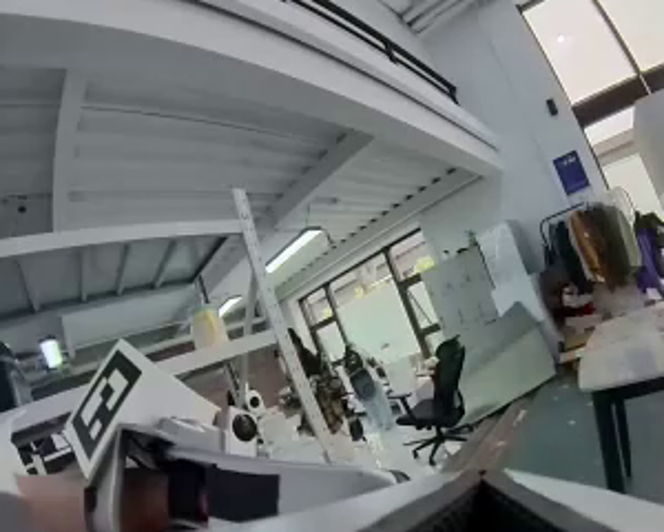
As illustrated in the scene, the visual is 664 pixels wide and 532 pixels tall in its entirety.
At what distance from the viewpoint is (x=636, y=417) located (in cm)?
130.5

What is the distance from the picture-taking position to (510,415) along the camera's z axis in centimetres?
257.7

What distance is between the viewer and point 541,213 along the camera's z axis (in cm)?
334.2

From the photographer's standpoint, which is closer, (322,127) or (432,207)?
(322,127)

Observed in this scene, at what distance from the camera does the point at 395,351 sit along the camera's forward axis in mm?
5380

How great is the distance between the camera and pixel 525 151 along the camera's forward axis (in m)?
3.483

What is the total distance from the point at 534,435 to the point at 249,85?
2.841m

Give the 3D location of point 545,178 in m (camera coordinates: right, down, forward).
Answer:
(2.374, -1.113, 3.302)

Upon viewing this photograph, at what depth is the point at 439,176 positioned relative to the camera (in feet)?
13.965

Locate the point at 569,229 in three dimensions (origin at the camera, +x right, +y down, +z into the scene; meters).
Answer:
(2.327, -0.441, 2.774)

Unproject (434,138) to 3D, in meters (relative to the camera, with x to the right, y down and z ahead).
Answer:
(0.803, -1.105, 2.713)

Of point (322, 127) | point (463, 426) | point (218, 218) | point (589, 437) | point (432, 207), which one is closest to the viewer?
point (589, 437)

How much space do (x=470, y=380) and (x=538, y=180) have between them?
2.517 meters

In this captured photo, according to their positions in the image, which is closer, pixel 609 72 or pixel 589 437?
pixel 589 437

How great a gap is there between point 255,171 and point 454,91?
114.33 inches

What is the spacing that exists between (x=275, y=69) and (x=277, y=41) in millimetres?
227

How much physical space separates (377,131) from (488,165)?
72.34 inches

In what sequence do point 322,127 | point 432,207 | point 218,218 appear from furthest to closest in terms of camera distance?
point 432,207 → point 218,218 → point 322,127

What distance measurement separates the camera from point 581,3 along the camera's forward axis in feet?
9.768

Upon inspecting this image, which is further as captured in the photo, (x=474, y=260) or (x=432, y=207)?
(x=432, y=207)

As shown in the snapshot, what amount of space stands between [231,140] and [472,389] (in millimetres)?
3256

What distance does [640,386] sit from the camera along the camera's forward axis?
0.446 m

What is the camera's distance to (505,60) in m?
3.631
